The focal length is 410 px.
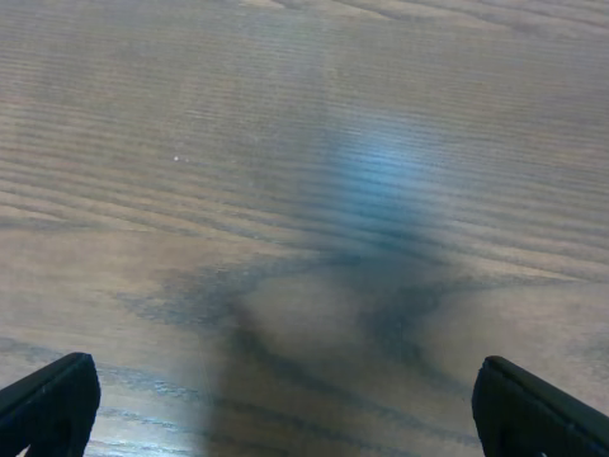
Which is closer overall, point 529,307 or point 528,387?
point 528,387

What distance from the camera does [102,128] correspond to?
239 mm

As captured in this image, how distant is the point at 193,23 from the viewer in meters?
0.278

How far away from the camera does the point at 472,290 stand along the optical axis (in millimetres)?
213

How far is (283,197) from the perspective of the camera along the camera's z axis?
22.8cm

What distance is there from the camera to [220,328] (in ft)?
0.647

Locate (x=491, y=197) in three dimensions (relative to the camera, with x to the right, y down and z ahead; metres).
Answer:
(0.105, -0.017, 0.236)

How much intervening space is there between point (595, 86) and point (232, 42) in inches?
9.39

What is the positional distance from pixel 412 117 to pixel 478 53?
75mm

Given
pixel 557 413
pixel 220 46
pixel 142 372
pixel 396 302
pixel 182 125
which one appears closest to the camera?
pixel 557 413

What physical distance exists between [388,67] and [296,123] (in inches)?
3.02

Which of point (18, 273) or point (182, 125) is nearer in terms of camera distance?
point (18, 273)

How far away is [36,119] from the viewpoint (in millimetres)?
239

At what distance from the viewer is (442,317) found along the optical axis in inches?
8.12

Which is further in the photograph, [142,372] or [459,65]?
[459,65]

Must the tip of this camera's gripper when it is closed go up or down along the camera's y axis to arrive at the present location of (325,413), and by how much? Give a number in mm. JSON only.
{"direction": "down", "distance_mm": 49}

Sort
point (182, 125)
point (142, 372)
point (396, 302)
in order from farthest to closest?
point (182, 125) → point (396, 302) → point (142, 372)

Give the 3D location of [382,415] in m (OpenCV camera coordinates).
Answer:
(0.035, 0.084, 0.186)

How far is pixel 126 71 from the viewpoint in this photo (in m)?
0.258

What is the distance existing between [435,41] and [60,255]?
26.9 centimetres

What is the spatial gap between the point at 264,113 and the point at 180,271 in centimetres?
10.8

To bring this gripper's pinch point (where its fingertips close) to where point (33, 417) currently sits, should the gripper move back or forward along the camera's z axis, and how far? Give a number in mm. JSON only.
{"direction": "back", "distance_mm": 25}

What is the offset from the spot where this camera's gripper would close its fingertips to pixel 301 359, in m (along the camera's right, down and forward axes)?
(0.004, 0.028, 0.099)

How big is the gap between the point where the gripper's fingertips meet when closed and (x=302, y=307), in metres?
0.109

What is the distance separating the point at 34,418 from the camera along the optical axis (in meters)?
0.070

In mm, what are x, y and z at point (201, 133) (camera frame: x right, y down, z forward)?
(-62, -56, 242)

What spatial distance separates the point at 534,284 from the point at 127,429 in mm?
209
